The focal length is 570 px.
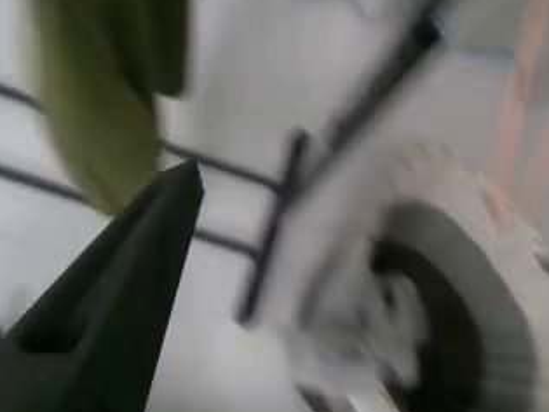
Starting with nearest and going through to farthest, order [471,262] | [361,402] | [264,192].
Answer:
[361,402], [471,262], [264,192]

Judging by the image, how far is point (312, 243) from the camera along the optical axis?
1.15 metres

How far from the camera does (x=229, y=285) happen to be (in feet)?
3.63

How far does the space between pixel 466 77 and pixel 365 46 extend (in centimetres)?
26.4

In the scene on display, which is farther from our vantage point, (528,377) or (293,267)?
(293,267)

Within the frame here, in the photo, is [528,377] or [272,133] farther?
[272,133]

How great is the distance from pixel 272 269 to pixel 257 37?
50.3cm

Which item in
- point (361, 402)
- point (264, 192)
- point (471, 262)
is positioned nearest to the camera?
point (361, 402)

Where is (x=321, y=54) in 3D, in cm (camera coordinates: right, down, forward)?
(10.8, -33.8, 125.6)

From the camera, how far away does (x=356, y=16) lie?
1.29m

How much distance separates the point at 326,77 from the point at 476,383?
705 millimetres

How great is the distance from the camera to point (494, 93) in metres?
1.32

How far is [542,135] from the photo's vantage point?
1.32 meters

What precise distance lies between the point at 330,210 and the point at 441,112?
0.37m

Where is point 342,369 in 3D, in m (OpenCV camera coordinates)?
(0.080, 0.188, 0.651)

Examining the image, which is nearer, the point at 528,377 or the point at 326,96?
the point at 528,377

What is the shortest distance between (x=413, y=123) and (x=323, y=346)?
0.76 m

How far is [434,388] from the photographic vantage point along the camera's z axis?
1.05 m

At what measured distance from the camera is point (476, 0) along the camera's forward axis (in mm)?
1191

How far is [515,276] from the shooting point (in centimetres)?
82.1

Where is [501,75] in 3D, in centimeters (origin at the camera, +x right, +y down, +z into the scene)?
(56.8, -32.7, 133.8)

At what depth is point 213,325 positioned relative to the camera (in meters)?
1.09

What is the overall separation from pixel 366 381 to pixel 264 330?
1.514 ft
